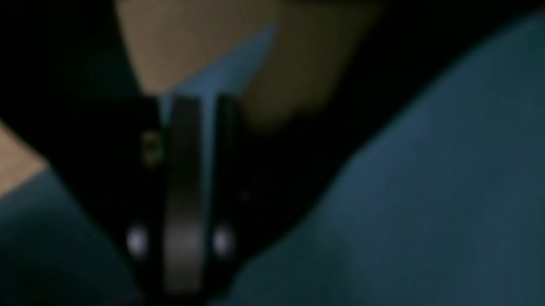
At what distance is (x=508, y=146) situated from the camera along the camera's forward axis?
0.695 ft

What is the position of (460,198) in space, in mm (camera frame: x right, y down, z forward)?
(70, 18, 194)

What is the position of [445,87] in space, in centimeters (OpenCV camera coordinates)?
(6.9, -2.5, 21.6)

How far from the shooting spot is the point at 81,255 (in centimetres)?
13.6

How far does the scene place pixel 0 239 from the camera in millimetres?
129

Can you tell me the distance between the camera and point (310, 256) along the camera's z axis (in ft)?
0.540

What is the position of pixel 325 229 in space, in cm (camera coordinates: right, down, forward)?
(2.0, 2.8, 17.1)

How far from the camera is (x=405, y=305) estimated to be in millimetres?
169

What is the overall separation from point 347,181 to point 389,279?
0.038 m

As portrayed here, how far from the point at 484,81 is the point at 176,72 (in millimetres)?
888

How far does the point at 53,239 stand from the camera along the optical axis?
135 mm

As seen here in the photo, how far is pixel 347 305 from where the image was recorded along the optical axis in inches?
6.36

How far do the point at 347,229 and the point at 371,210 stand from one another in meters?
0.013

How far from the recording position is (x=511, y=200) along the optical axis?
0.660 feet

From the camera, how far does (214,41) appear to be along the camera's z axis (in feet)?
3.661
